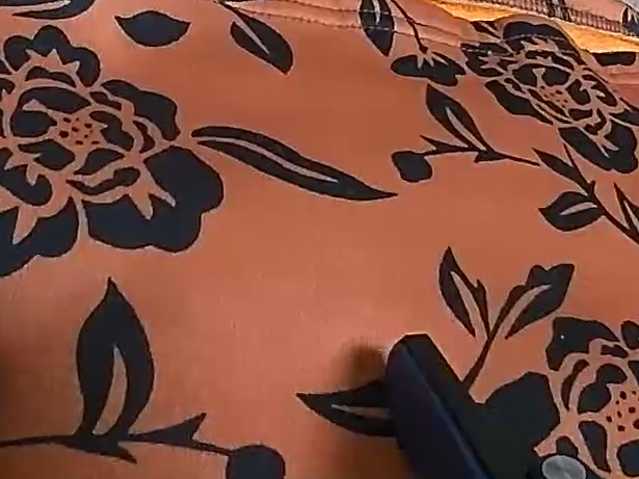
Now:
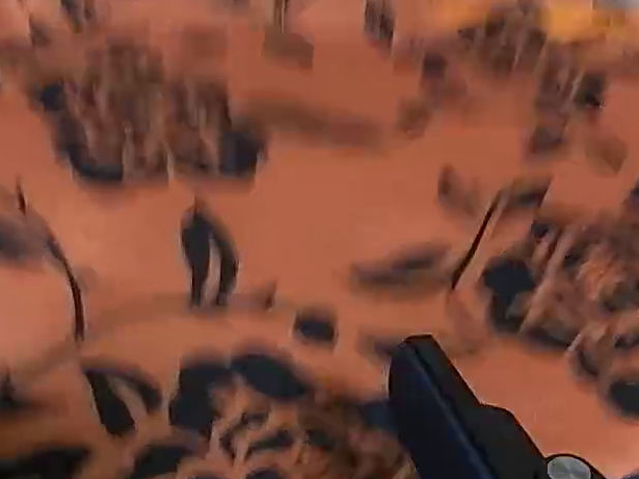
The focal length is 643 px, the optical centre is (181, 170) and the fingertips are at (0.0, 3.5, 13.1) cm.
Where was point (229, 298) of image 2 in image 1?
[135, 433]
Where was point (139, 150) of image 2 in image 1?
[46, 193]
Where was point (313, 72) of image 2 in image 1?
[289, 84]
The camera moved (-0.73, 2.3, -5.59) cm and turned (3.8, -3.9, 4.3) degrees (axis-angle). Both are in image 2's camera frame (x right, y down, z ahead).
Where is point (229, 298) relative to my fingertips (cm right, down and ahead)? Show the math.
Match in image 1: (135, 433)
Lens distortion: large, but it mostly cancels out here
With the camera's turn undone = (135, 433) rotated by (-3.8, 3.9, -4.3) degrees = (200, 485)
Shift in y = 485 - 298 = 187 px
Pixels from centre = 485 - 170 = 315 px
Depth = (focal length × move down - pixels from centre × move ahead) / shift = (643 × 2.3 - 315 × (-5.59)) / 187 = (1478.9 - (-1760.85)) / 187 = 3239.75 / 187 = 17.3 cm
Right of the camera = (x - centre x) × depth / focal length = (229 - 181) × 17.3 / 643 = 1.3 cm
Down from the camera = (y - centre y) × depth / focal length = (298 - 170) × 17.3 / 643 = 3.4 cm
Offset = (right, down, depth) - fingertips = (1.3, 3.4, 17.3) - (0.0, 3.5, 13.1) = (1.3, -0.1, 4.2) cm
If I closed now, would that point be between the fingertips? no
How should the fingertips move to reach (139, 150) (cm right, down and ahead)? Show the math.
Match in image 1: (46, 193)
Lens distortion: small
With the camera's turn undone = (46, 193) rotated by (-3.8, 3.9, -4.3) degrees = (94, 244)
Shift in y = 244 - 150 = 94 px
Pixels from centre = 244 - 170 = 74 px
Depth = (focal length × move down - pixels from centre × move ahead) / shift = (643 × 2.3 - 74 × (-5.59)) / 94 = (1478.9 - (-413.66)) / 94 = 1892.56 / 94 = 20.1 cm
Right of the camera = (x - centre x) × depth / focal length = (139 - 181) × 20.1 / 643 = -1.3 cm
Down from the camera = (y - centre y) × depth / focal length = (150 - 170) × 20.1 / 643 = -0.6 cm
Offset = (right, down, depth) - fingertips = (-1.3, -0.6, 20.1) - (0.0, 3.5, 13.1) = (-1.3, -4.1, 7.0) cm
If I closed now, would that point be between the fingertips? no
